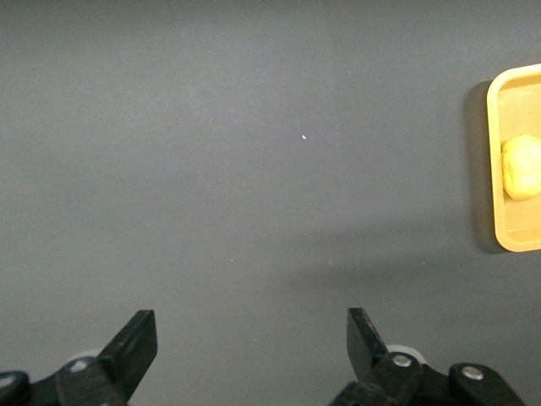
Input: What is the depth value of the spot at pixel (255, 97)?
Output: 487 mm.
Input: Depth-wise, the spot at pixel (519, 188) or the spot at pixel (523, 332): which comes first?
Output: The spot at pixel (519, 188).
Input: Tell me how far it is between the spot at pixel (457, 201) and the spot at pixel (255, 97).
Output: 348 mm.
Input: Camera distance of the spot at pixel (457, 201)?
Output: 503 mm.
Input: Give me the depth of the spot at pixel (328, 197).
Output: 508 mm.
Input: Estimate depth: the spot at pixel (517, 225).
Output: 501 mm.
